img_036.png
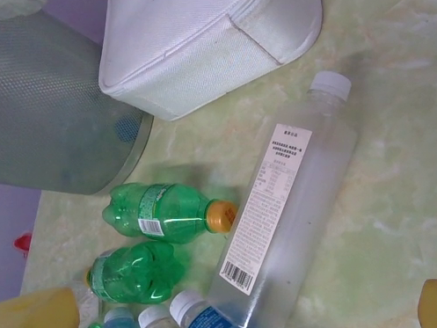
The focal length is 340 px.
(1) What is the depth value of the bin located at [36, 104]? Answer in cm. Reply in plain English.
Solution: Somewhere near 37.9 cm.
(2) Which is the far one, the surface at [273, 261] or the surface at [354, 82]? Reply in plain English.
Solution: The surface at [354, 82].
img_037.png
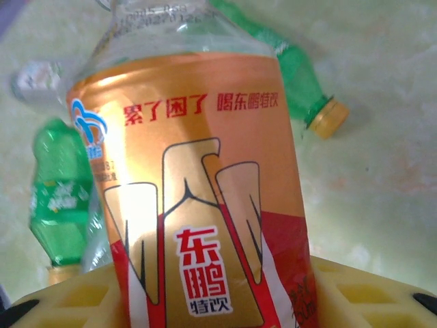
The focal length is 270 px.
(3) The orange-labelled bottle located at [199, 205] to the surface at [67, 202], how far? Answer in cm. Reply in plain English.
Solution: It comes to 22.6 cm.
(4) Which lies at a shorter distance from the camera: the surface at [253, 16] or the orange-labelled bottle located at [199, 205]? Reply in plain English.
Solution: The orange-labelled bottle located at [199, 205], by the look of it.
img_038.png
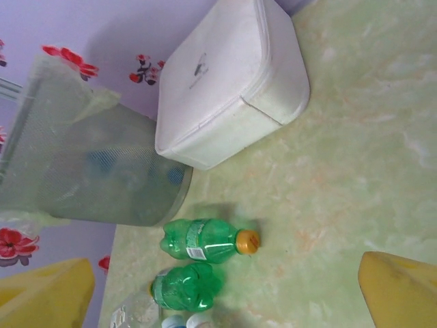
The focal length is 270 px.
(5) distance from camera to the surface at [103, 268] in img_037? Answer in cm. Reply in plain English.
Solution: Depth: 8.1 cm.
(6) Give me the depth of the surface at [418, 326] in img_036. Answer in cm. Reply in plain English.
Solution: Roughly 21.3 cm from the viewpoint.
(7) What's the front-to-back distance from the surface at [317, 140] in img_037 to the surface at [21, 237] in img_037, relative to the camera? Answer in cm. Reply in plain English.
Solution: My estimate is 8.7 cm.
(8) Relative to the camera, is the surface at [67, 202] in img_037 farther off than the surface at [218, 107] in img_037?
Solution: yes
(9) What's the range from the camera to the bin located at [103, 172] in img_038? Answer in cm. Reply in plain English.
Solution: That's 41.0 cm.
